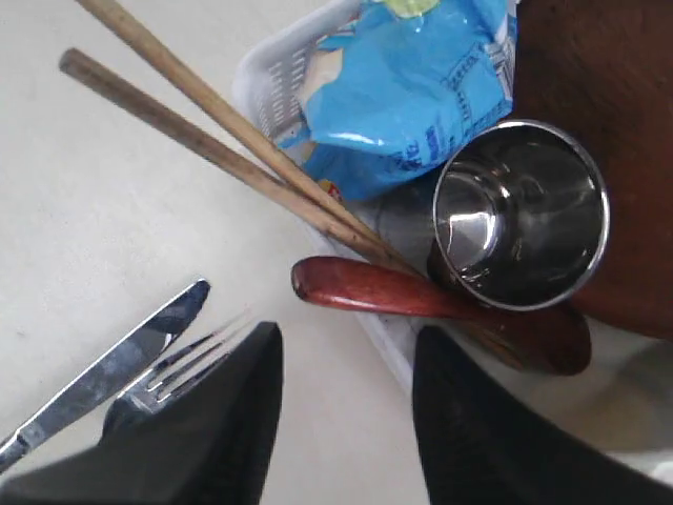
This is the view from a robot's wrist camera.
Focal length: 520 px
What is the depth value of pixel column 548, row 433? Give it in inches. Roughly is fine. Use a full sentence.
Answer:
From the lens, pixel column 548, row 433 is about 3 inches away.
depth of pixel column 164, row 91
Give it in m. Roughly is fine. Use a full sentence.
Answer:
The distance from the camera to pixel column 164, row 91 is 0.25 metres.
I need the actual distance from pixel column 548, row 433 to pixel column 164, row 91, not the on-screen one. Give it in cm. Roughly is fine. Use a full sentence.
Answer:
The estimated distance from pixel column 164, row 91 to pixel column 548, row 433 is 23 centimetres.
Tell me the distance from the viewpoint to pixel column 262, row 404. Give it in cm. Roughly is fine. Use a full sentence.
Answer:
From where the picture was taken, pixel column 262, row 404 is about 9 centimetres away.
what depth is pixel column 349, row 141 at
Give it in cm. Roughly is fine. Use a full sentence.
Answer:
From the viewpoint of this photo, pixel column 349, row 141 is 15 centimetres away.
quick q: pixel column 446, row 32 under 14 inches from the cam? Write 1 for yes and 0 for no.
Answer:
1
